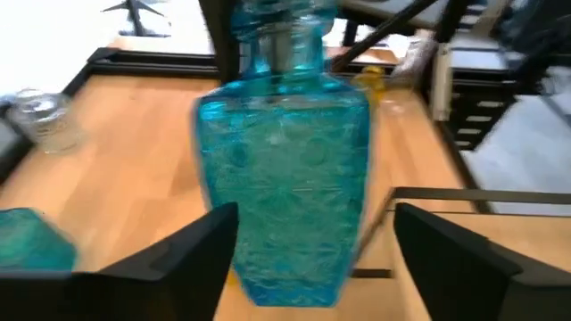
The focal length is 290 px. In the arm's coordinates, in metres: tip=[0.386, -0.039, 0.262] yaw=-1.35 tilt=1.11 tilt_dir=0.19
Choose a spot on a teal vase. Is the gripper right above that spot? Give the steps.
Teal vase: at (282, 119)
Spot straight below the gripper: (311, 227)
Gap right in the picture ≈ -0.014 m
Gap up in the picture ≈ 0.018 m
Picture right, in the arm's axes = (cos(yaw), sin(yaw)) = (cos(-1.35), sin(-1.35)) = (0.219, -0.976)
Picture up, in the arm's axes = (-sin(yaw), cos(yaw)) = (0.976, 0.219)
Move = gap right × picture right + gap up × picture up = -0.014 × (0.219, -0.976) + 0.018 × (0.976, 0.219) = (0.015, 0.018) m
Goal = tip + move = (0.386, -0.039) + (0.015, 0.018) = (0.401, -0.021) m
Length of the move = √(0.015² + 0.018²) = 0.023 m
Lined up (within 0.02 m)? 0.023 ≥ 0.02, so no
